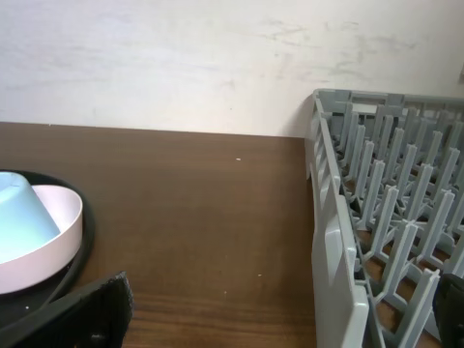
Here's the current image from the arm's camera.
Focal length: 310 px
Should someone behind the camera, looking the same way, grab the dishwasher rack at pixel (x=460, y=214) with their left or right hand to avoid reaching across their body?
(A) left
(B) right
B
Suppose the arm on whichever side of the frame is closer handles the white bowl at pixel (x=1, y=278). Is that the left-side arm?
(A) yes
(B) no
A
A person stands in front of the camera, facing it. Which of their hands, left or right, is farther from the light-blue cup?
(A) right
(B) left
B
